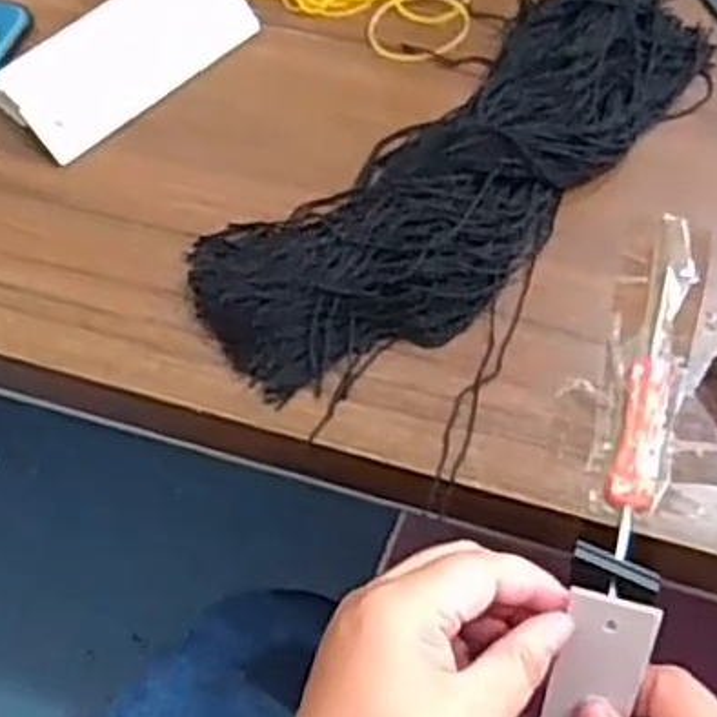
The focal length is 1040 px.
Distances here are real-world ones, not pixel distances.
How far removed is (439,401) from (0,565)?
0.89m

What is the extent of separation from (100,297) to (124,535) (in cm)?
72.3

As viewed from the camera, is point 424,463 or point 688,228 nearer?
point 424,463

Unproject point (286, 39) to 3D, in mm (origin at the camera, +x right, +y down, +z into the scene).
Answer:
(-37, -166, 535)

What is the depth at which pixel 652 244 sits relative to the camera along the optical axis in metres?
0.45

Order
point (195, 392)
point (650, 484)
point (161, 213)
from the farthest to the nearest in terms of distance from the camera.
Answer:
point (161, 213) > point (195, 392) > point (650, 484)

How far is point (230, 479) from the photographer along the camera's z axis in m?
1.11

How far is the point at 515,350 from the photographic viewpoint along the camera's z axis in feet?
1.42

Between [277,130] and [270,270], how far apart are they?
10.2 centimetres

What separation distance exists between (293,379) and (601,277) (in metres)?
0.14

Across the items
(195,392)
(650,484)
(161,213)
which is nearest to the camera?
(650,484)

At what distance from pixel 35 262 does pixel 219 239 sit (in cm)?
8.5

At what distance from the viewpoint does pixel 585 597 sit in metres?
0.37

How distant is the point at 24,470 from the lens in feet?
3.92

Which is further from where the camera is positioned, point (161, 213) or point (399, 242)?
point (161, 213)

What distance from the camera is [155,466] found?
114.3cm

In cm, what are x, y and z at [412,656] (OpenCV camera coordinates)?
(1.8, 9.6, 33.8)

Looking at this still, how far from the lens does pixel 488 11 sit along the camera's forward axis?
533 mm

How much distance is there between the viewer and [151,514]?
3.716ft

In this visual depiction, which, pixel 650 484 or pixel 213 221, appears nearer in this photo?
pixel 650 484

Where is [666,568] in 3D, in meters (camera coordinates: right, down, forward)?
(0.129, 0.087, 0.431)

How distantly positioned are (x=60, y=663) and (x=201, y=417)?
0.79 m

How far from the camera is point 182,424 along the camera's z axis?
1.429ft
